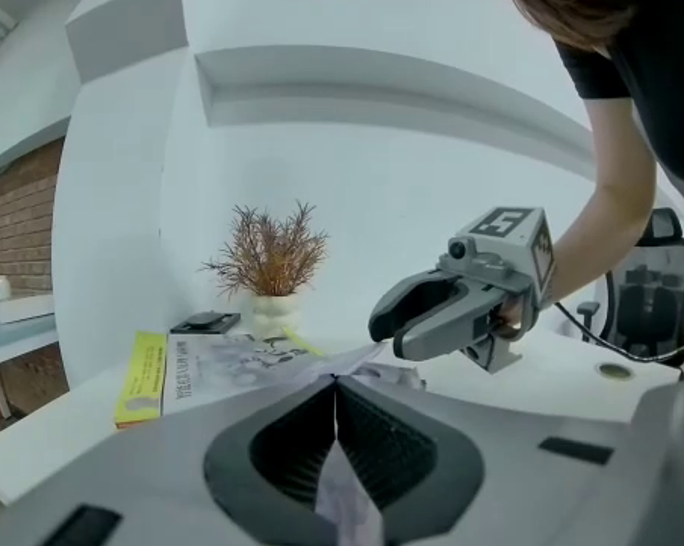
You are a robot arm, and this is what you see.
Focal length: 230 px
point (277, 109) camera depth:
0.582 m
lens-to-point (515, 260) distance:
0.178 m
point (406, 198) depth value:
0.655 m
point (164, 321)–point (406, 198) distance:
0.709 m
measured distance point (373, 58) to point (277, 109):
0.317 m
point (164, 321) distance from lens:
0.412 m
